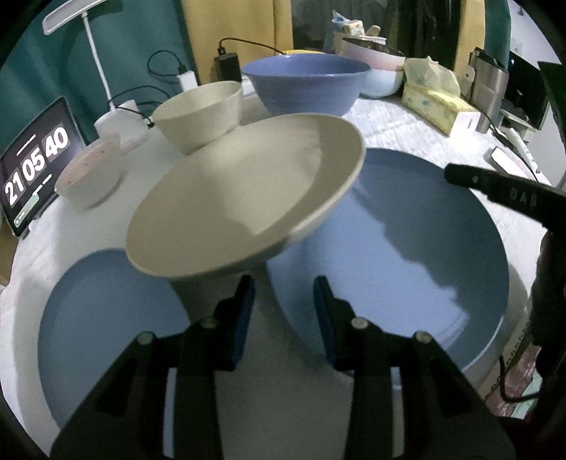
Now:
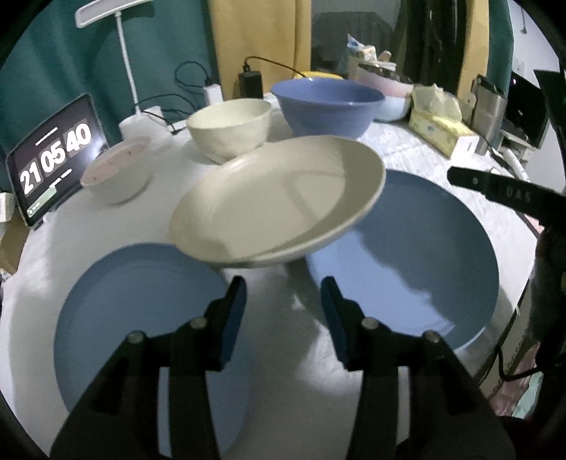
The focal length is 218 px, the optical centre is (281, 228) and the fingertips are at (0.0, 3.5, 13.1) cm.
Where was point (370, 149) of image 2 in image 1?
[350, 124]
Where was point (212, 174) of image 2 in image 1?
[177, 166]
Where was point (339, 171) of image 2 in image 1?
[316, 151]
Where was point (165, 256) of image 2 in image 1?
[128, 263]
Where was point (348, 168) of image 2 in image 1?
[325, 148]
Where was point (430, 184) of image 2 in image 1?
[427, 164]
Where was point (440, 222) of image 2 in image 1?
[439, 210]
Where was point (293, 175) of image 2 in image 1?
[262, 161]
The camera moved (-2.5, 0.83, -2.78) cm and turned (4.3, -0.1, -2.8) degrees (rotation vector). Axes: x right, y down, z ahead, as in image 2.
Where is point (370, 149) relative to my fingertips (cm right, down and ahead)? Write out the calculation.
Match in image 1: (350, 124)
Lens distortion: too large to triangulate
Depth ≈ 18.2 cm
Right of the camera ≈ 8.3 cm
Down from the camera ≈ -7.5 cm
From the fingertips = (right, down, depth) − fingertips = (8.3, -7.5, 18.2) − (0.0, 3.5, 13.1) = (8.3, -11.0, 5.1) cm
Between the fingers? no
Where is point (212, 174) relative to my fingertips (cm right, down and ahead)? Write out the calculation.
Match in image 1: (177, 166)
Lens distortion: too large to triangulate
Depth ≈ 23.7 cm
Right of the camera ≈ -8.0 cm
Down from the camera ≈ -6.3 cm
From the fingertips = (right, down, depth) − fingertips = (-8.0, -6.3, 23.7) − (0.0, 3.5, 13.1) = (-8.0, -9.8, 10.6) cm
Between the fingers? no
